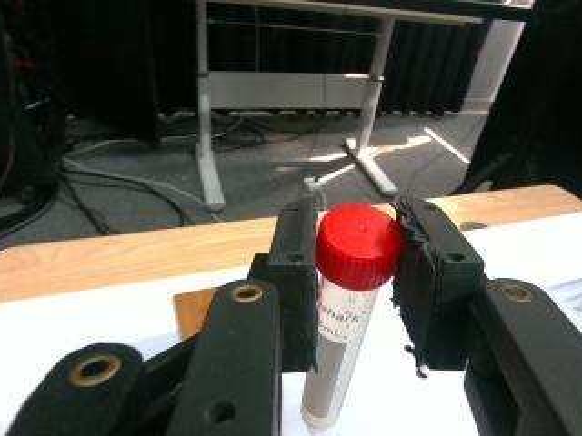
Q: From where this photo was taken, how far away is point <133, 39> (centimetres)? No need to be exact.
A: 137 cm
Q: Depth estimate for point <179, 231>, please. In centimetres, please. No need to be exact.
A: 45 cm
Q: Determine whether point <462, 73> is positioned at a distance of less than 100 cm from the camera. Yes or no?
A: no
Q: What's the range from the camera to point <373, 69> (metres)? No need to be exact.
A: 1.68 m
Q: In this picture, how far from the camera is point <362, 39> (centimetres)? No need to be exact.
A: 204 cm
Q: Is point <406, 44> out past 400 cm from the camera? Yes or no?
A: no
